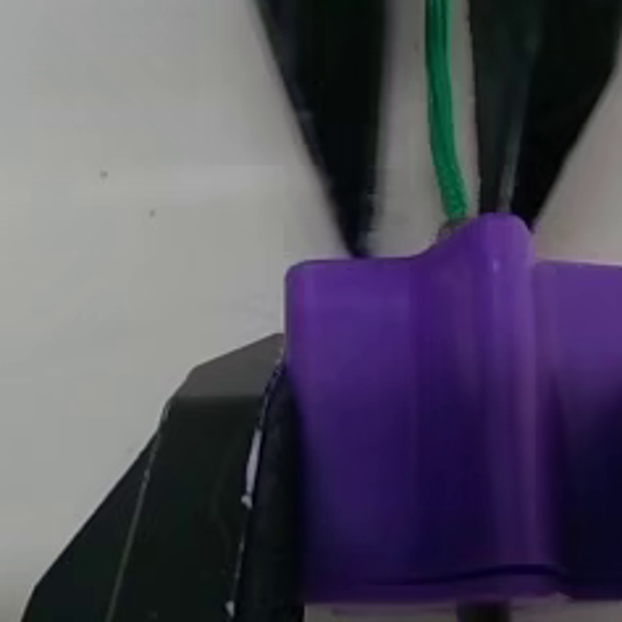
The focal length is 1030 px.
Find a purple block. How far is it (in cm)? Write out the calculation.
Position in the image: (468, 376)
Edge pixels: (463, 225), (487, 600)
Apparent span = √((487 - 463)² + (600 - 225)²) = 376 px
Actual span ≈ 2.9 cm
Depth = focal length · actual span / apparent span = 1030 · 2.9 / 376 = 7.9 cm
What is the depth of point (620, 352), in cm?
8.4
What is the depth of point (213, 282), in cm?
11.0
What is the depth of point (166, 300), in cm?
10.9
